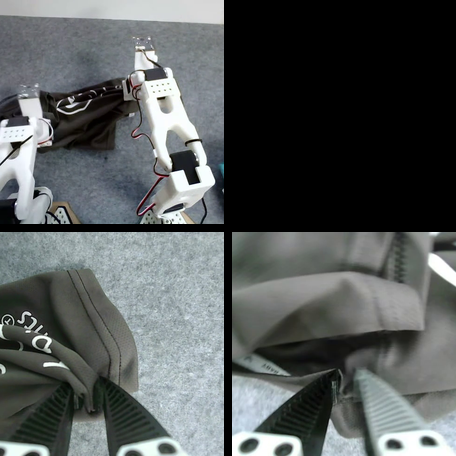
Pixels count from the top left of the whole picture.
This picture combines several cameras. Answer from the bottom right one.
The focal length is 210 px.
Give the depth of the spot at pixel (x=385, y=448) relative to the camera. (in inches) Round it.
3
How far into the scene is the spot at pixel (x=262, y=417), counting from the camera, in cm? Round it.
15
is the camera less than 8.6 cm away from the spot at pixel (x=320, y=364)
No
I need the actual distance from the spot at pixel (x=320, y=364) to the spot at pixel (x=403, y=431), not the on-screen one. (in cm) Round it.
7
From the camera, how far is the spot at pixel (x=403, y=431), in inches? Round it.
3
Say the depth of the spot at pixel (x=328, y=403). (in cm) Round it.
11
